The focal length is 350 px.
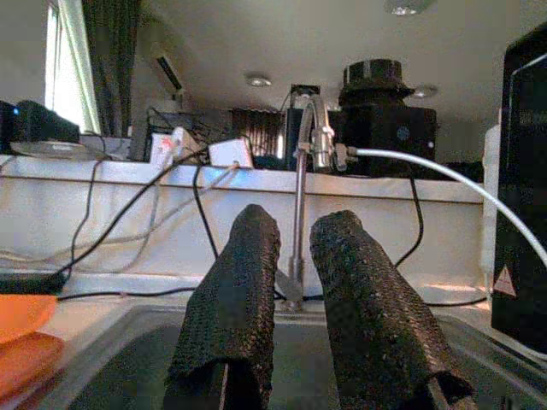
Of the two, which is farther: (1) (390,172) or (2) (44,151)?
(1) (390,172)

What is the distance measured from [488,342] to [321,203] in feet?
1.071

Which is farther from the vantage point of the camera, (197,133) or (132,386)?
(197,133)

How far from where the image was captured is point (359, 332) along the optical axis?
66 mm

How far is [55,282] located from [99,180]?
0.184 m

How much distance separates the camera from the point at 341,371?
2.86 inches

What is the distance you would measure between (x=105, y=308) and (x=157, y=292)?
0.289 ft

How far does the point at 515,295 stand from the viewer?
1.553 feet

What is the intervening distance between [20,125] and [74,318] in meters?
0.391

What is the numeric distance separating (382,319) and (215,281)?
3.3 centimetres

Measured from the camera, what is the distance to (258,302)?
0.065m

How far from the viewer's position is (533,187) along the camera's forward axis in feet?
1.456

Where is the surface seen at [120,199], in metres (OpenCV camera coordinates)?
(-0.270, -0.001, 0.604)

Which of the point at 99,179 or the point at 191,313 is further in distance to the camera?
the point at 99,179

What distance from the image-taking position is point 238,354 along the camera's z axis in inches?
2.20

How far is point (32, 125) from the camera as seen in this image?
64.3cm

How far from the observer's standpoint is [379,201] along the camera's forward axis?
63.3 cm

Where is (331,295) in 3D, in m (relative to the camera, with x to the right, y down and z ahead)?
(0.014, 0.023, 0.081)

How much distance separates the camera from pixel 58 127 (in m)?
0.718

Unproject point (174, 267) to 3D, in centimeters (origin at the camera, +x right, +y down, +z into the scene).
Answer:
(-17.6, 12.2, 61.5)

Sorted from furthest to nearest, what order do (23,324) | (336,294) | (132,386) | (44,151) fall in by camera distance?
(44,151), (132,386), (23,324), (336,294)

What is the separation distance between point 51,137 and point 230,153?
403mm

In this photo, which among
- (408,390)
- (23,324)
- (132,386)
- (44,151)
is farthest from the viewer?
(44,151)
